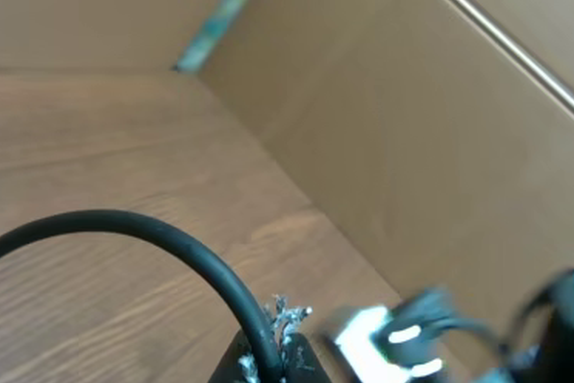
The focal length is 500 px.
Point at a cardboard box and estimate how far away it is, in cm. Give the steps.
Location: (469, 184)
Endpoints: (353, 240), (517, 64)
Span in pixels = √((517 − 353)² + (240 − 64)²) = 241 px
True span ≈ 41.9 cm
Distance from the camera = focal length × true span ÷ span in pixels = 500 × 41.9 ÷ 241 = 86.9 cm
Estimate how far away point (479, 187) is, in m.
0.85
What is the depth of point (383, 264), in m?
0.95
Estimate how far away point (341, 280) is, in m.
0.85
